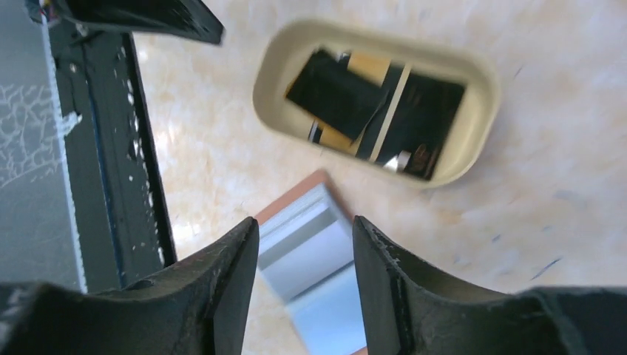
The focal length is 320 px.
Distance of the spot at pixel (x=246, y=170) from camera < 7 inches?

No

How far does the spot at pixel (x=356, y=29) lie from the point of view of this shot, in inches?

11.4 inches

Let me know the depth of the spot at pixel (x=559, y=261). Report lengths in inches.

9.2 inches

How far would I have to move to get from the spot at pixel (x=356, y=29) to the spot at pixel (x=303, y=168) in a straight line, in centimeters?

13.7 centimeters

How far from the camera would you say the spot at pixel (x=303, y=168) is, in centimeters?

30.4 centimeters

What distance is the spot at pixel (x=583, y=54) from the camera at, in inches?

9.4 inches

